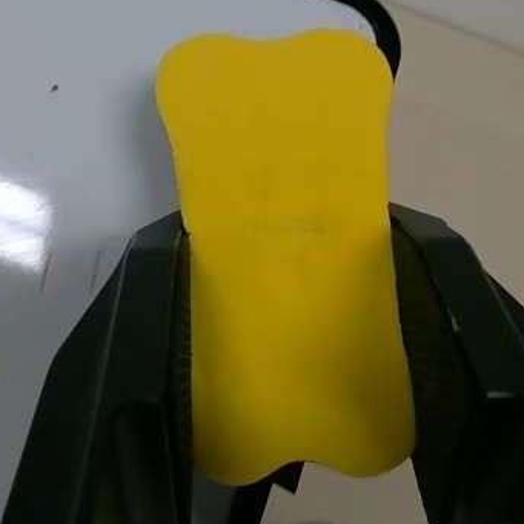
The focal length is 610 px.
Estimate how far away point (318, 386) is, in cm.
8.4
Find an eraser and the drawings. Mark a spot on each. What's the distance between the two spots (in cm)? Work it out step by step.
Eraser: pixel (288, 271), depth ≈ 8.8 cm
Drawings: pixel (45, 272), depth ≈ 10.7 cm
Offset across the image ≈ 4.1 cm
Depth offset = 10.7 - 8.8 = 1.9 cm
Distance = sqrt(offset across the image^2 + depth offset^2) = sqrt(4.1^2 + 1.9^2) = 4.5 cm
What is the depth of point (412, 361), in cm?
8.1
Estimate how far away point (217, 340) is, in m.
0.086
